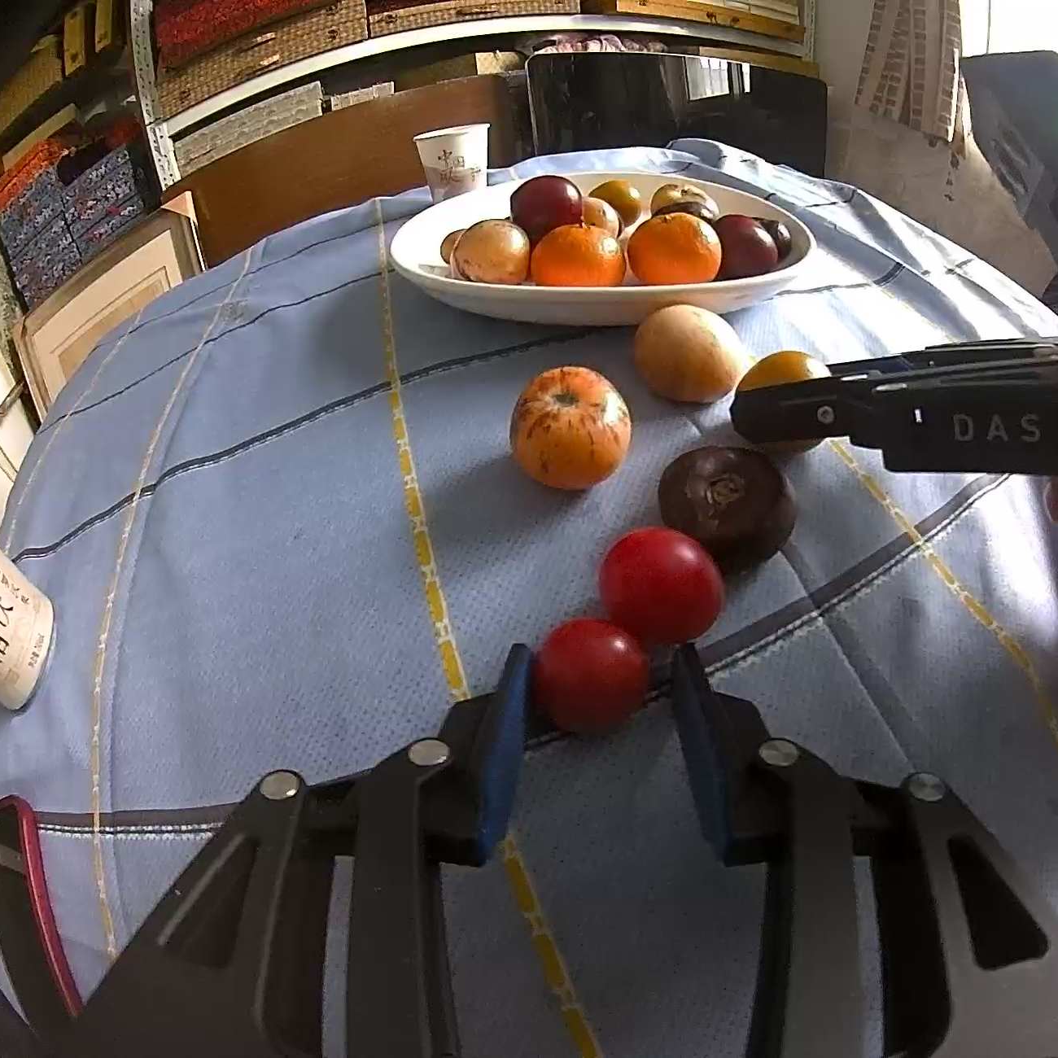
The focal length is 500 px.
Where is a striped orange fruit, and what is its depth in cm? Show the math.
Position in the image: (570, 425)
Edge pixels: (510, 428), (631, 428)
Span in the image = 631 − 510 = 121 px
True span ≈ 3.8 cm
Distance from the camera = focal length × true span ÷ span in the image = 500 × 3.8 ÷ 121 = 15.7 cm
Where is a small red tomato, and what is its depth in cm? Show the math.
Position in the image: (588, 675)
Edge pixels: (535, 675), (649, 675)
Span in the image = 649 − 535 = 114 px
True span ≈ 2.6 cm
Distance from the camera = focal length × true span ÷ span in the image = 500 × 2.6 ÷ 114 = 11.4 cm
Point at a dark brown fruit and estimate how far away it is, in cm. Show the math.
Position in the image: (727, 503)
Edge pixels: (674, 459), (783, 541)
Span in the image = √((783 − 674)² + (541 − 459)²) = 136 px
True span ≈ 4.1 cm
Distance from the camera = focal length × true span ÷ span in the image = 500 × 4.1 ÷ 136 = 15.1 cm
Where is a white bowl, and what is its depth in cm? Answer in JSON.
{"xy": [601, 305], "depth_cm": 19.2}
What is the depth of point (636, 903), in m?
0.092
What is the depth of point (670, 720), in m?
0.121
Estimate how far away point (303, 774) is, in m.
0.109
